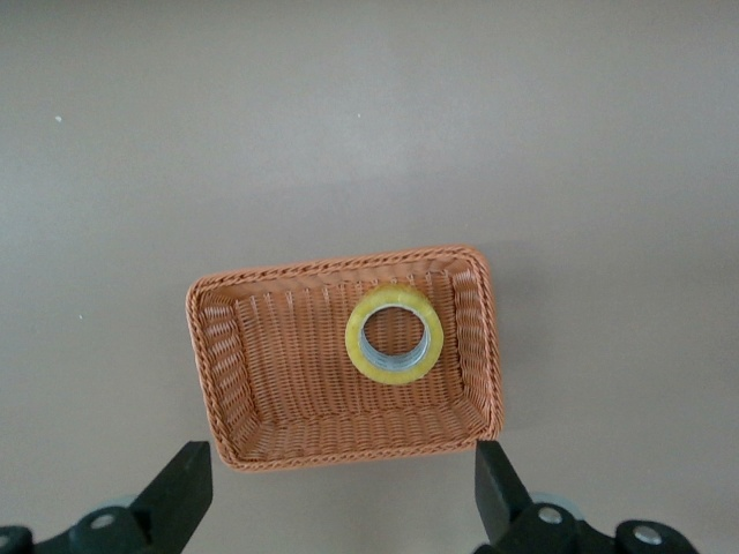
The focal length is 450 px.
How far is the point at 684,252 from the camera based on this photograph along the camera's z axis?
1.781 feet

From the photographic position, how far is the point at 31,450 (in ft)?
1.96

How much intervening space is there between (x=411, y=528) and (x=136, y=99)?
649 millimetres

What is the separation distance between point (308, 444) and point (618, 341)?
0.41 meters

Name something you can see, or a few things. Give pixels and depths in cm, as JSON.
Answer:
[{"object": "tape", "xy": [352, 339], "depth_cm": 50.8}, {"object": "basket", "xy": [335, 267], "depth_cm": 49.5}]

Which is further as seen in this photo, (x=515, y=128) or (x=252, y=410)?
(x=252, y=410)

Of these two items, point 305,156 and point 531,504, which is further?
point 305,156

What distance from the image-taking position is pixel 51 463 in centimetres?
60.1

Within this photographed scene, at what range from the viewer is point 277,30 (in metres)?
0.51

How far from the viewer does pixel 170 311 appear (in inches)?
22.30

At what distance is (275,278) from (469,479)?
1.209 ft

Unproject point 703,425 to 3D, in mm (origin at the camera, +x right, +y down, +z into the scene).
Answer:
(429, 186, 575)

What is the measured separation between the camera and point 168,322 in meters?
0.57

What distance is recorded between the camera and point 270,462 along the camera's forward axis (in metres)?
0.53

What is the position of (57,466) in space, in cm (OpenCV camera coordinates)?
(-42.9, 25.1, 60.2)

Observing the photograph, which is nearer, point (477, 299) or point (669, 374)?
point (477, 299)

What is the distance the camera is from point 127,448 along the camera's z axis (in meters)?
0.60

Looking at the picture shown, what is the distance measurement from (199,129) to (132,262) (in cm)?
18.5
